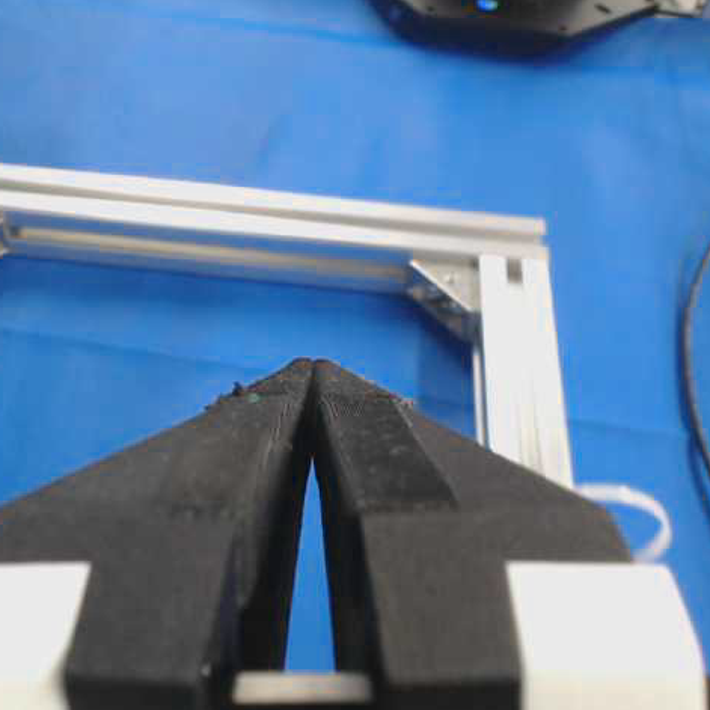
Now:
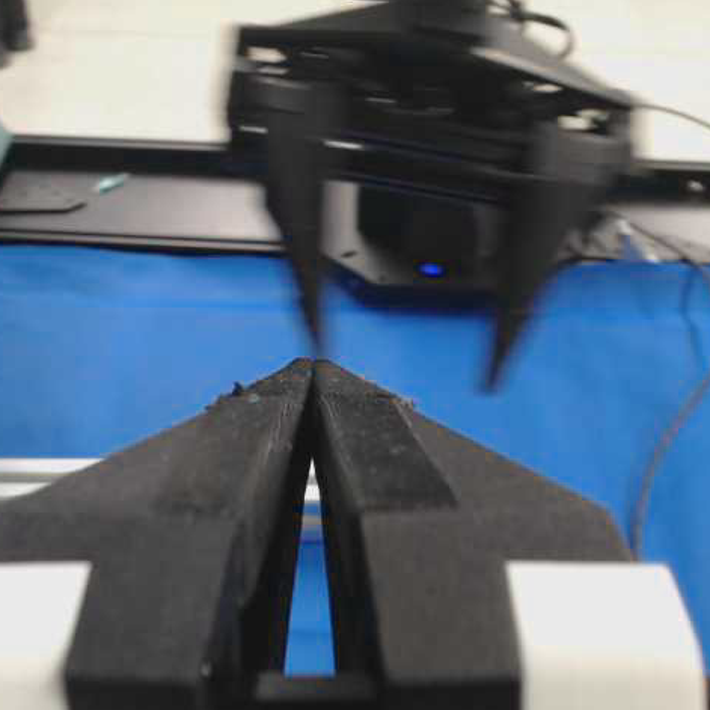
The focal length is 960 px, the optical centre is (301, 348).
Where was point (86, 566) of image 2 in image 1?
on the gripper
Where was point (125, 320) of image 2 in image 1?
[131, 27]
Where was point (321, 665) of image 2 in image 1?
hidden
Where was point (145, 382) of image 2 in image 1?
[150, 98]
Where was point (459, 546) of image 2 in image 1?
on the gripper
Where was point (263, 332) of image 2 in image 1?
[287, 56]
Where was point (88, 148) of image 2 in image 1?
out of view
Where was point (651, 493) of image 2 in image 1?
[709, 276]
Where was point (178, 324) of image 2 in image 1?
[191, 38]
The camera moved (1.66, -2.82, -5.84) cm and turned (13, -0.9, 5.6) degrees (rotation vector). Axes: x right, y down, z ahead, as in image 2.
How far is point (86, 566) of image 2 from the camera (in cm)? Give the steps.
Same point in image 1: it moves with the camera, so can't triangulate
Estimated depth ≈ 7.0 cm
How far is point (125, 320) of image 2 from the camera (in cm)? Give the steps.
Same point in image 1: (131, 27)
Lens distortion: small
Corrected for the turn = (131, 27) rotated by (-13, 0.9, -5.6) degrees = (135, 272)
Parallax in y = 272 - 320 = -48 px
Pixels from centre = 272 - 348 = -76 px
Depth = (focal length · move down - pixels from centre · move ahead) / parallax = (960 · (-2.82) - (-76) · (-5.84)) / (-48) = (-2707.2 - 443.84) / (-48) = -3151.04 / (-48) = 65.6 cm
